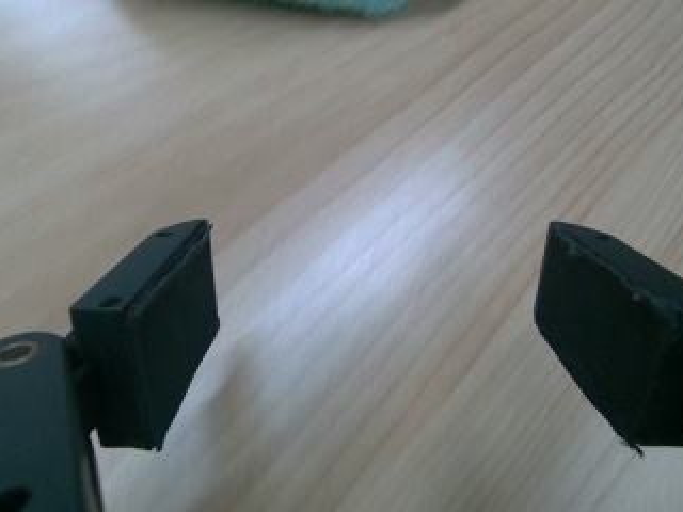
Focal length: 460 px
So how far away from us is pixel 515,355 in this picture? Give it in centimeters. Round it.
13 cm
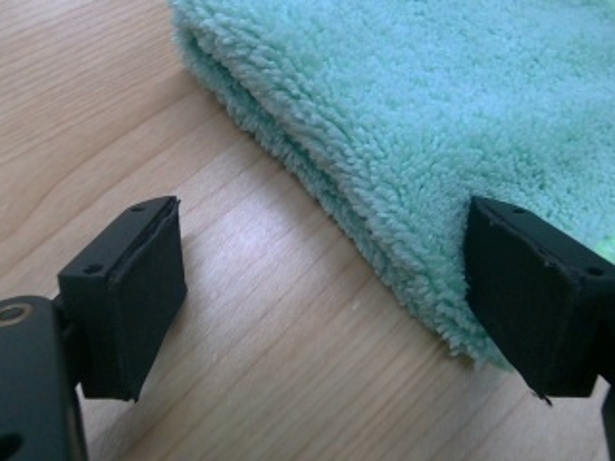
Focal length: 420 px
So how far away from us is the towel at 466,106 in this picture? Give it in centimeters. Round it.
11 cm
